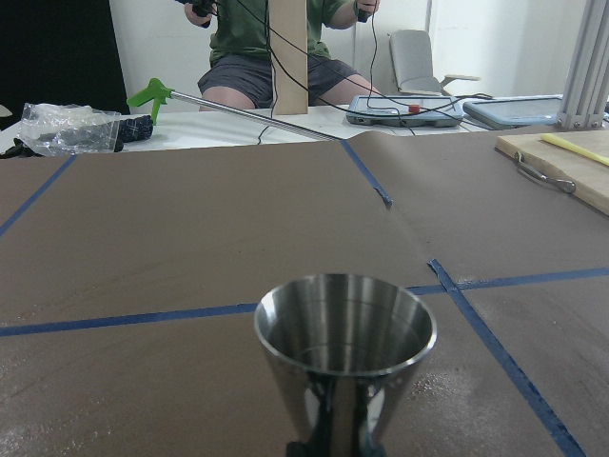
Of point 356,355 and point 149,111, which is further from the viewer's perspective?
point 149,111

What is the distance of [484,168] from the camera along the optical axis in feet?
1.884

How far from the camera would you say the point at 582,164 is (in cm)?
53.8

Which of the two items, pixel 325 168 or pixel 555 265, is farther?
pixel 325 168

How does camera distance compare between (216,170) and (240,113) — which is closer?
(216,170)

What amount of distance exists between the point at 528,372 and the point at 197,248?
28.2 cm

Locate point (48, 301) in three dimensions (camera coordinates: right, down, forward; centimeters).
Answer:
(-19.9, 5.4, 34.2)

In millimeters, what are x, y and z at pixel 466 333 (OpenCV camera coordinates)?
(110, 70, 302)

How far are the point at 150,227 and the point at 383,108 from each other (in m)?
0.874

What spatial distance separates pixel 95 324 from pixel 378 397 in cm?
25.1

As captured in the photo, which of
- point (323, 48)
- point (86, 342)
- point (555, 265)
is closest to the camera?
point (86, 342)

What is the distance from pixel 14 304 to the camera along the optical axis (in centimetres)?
33.9

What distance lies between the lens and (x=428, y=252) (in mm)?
397

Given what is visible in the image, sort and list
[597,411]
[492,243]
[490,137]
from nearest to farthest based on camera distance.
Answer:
[597,411] → [492,243] → [490,137]

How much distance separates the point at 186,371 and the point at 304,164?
38.1 cm

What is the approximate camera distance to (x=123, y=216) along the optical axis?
1.546ft

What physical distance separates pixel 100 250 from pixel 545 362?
0.370m

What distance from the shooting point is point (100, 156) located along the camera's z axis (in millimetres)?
647

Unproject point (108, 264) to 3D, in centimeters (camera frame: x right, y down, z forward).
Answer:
(-17.2, 2.9, 38.8)

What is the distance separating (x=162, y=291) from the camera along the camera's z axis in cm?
35.1

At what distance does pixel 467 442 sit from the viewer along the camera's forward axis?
23.0cm

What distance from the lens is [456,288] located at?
34.9cm

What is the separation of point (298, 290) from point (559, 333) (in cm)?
22.1
